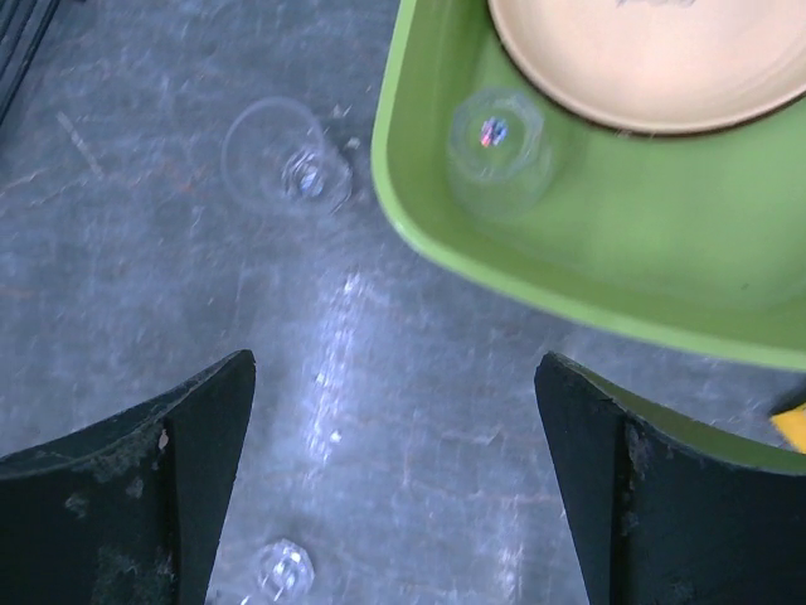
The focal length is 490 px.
Should the gripper translate right or left in the image frame to increase separation from the yellow plate at (639, 66)?
A: left B: right
Answer: A
To come in line with the stationary gripper, must the green tub at (659, 240) move to the left?
A: No B: Yes
Answer: B
Image-space vertical direction needed to move the yellow plate at (639, 66) onto the green tub at (659, 240): up or down?
A: up B: down
Answer: B
Does moving the gripper forward 40 cm result in the fingertips stopping short of the yellow plate at (639, 66)?
A: Yes B: No
Answer: B
